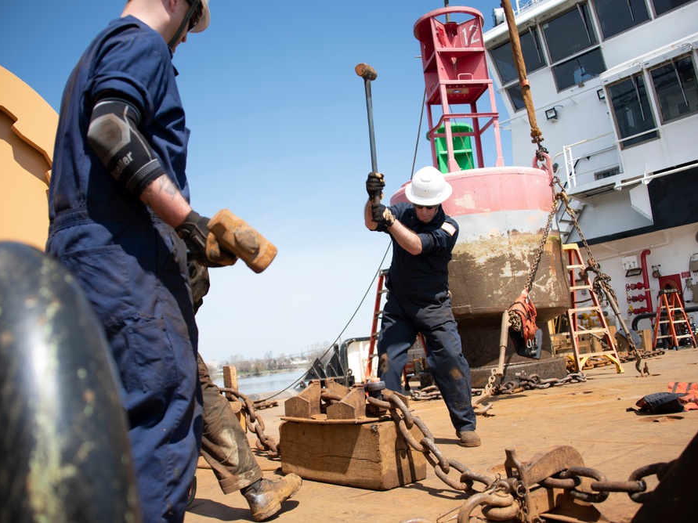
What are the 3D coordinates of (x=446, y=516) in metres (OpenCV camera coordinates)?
(0.36, 0.94, 2.15)

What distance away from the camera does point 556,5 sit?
19076mm

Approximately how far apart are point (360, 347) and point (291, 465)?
31.1ft

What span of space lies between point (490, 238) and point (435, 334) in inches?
137

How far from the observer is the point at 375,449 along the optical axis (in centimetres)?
275

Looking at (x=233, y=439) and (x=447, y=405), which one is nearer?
(x=233, y=439)

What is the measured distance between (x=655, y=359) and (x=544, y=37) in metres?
14.5

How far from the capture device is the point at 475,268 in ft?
22.8

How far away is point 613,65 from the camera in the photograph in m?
18.9

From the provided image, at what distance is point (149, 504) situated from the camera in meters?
1.43

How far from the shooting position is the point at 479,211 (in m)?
7.12

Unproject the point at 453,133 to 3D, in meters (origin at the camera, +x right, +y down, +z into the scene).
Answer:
(1.83, -2.23, 10.12)

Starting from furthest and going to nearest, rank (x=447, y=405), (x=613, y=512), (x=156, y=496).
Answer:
(x=447, y=405)
(x=613, y=512)
(x=156, y=496)

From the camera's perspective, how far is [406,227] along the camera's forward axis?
419 cm

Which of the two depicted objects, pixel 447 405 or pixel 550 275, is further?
pixel 550 275

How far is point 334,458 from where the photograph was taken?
299cm

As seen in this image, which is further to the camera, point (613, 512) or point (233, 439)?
point (233, 439)

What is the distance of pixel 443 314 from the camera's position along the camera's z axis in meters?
3.92

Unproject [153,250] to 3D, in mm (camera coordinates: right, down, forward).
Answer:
(-539, -29, 1626)

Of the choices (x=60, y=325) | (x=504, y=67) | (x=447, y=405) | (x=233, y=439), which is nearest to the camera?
(x=60, y=325)

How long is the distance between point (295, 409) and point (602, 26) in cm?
1986

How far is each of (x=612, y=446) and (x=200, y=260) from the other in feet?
7.68

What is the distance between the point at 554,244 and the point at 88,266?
6.85m
